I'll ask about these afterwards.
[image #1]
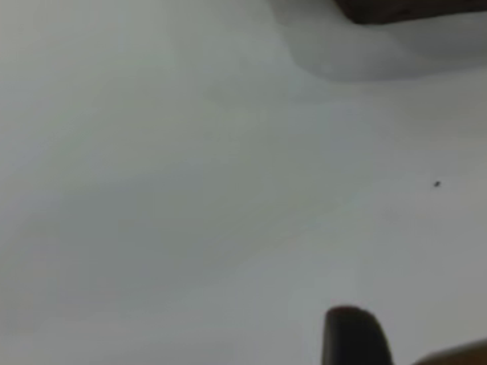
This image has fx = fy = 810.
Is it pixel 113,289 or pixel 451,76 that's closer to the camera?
Pixel 113,289.
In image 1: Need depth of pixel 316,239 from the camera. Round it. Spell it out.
Thirty-two centimetres.
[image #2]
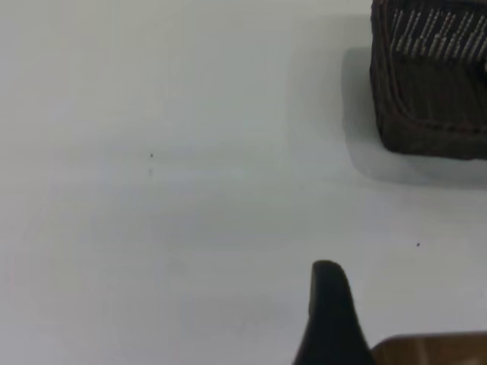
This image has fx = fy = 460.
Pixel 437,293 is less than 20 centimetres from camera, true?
No.
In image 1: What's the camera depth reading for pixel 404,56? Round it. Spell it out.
Thirty-seven centimetres.
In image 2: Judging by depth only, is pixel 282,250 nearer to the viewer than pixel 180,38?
Yes.
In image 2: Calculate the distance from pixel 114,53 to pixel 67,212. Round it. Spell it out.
Seventeen centimetres.
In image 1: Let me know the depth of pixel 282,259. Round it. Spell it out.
Thirty-one centimetres.
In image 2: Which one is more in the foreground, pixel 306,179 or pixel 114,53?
Pixel 306,179.
